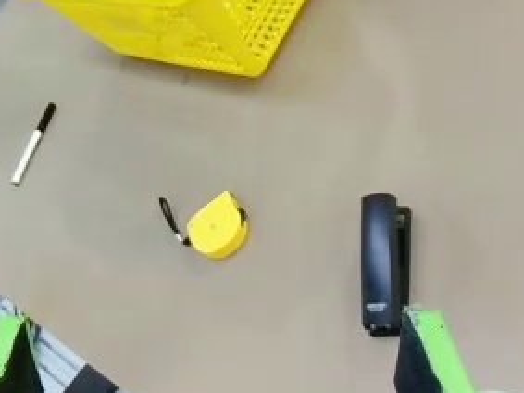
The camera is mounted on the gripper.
If the black stapler is the target, which direction of camera turn would worsen the aim, left or right?
Left
Sweeping a vertical line from the image's left edge toward its right, would it reach the black stapler before the yellow tape measure?
No
